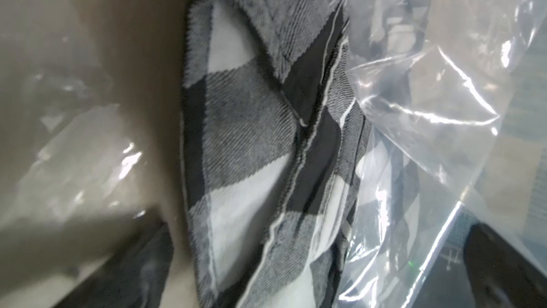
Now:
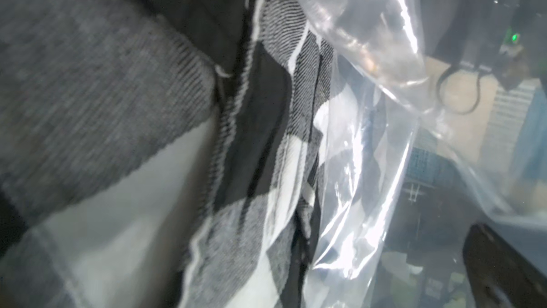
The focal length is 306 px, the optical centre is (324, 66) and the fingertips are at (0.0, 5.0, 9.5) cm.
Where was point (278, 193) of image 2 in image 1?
[323, 218]
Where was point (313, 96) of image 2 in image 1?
[357, 148]
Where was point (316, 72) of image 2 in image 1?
[360, 129]
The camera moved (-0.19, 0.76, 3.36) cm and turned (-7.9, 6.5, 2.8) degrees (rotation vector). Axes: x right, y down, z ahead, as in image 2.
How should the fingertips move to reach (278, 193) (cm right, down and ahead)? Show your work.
Match in image 1: (323, 218)
Lens distortion: small, but non-square pixels can throw off triangulation
Estimated depth ≈ 9.4 cm
Right of the camera ≈ -1.4 cm
Down from the camera ≈ 3.7 cm
From the fingertips = (right, down, depth) - fingertips = (-1.4, 3.7, 9.4) - (0.0, 5.0, 9.5) = (-1.4, -1.3, -0.1) cm
Between the fingers? maybe
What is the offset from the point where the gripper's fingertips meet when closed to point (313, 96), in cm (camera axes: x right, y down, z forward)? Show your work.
Match in image 1: (357, 148)
Lens distortion: small, but non-square pixels can throw off triangulation
Estimated depth ≈ 11.8 cm
Right of the camera = (x - centre x) * depth / focal length = (313 - 324) * 11.8 / 306 = -0.4 cm
Down from the camera = (y - centre y) * depth / focal length = (96 - 66) * 11.8 / 306 = 1.2 cm
From the fingertips = (right, down, depth) - fingertips = (-0.4, 1.2, 11.8) - (0.0, 5.0, 9.5) = (-0.4, -3.8, 2.3) cm
Between the fingers? no
